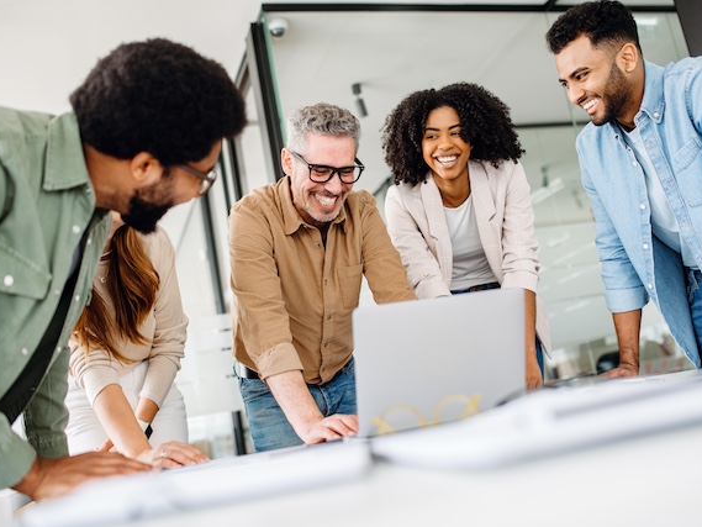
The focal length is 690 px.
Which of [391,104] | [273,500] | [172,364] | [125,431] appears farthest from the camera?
[391,104]

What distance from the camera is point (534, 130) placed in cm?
390

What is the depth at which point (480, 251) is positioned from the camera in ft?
7.23

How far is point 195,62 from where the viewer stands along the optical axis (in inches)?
47.0

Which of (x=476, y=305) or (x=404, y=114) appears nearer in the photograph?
(x=476, y=305)

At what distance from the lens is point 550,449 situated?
629 millimetres

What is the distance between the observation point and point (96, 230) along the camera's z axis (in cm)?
130

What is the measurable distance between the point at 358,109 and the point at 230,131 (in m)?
2.52

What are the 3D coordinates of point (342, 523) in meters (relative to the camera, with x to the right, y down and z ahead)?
(-0.01, 0.23, 0.61)

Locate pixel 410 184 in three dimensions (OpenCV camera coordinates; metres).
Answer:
(0.19, -0.26, 2.26)

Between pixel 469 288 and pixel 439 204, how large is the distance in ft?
0.93

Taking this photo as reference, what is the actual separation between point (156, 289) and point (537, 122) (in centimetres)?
270

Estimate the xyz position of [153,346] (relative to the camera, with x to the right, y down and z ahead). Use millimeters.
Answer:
(-571, 239, 2009)

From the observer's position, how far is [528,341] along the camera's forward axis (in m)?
1.96

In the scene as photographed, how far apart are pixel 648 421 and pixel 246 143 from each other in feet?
12.0

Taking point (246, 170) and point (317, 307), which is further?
point (246, 170)

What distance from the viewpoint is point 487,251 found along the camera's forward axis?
215cm

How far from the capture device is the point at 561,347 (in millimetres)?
3797

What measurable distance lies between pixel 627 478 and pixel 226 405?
10.8ft

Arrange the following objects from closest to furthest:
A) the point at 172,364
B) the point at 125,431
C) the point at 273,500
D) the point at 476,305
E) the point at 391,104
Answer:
the point at 273,500
the point at 476,305
the point at 125,431
the point at 172,364
the point at 391,104

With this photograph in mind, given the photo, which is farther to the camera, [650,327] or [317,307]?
[650,327]

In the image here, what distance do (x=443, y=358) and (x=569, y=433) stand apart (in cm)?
43

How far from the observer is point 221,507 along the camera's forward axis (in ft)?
2.11
